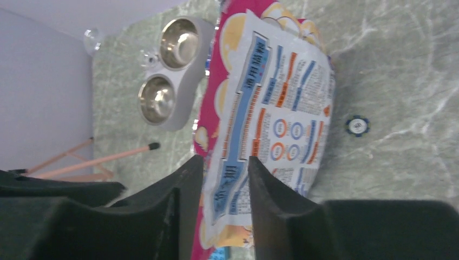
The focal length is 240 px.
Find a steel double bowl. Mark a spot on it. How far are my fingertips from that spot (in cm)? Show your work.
Where the fingertips would meet: at (224, 158), depth: about 14.9 cm
Steel double bowl: at (168, 76), depth: about 58.9 cm
Forward = object depth - fingertip depth = 58.9 - 14.9 = 44.0 cm
Right of the fingertips: about -15.9 cm
Down from the fingertips: about -15.1 cm
Total distance = sqrt(forward^2 + right^2 + down^2) = sqrt(44.0^2 + (-15.9)^2 + (-15.1)^2) = 49.2 cm
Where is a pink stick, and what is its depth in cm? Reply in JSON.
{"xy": [115, 156], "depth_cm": 62.1}
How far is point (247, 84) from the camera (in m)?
0.258
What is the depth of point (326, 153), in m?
0.454
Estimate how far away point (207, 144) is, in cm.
23.9
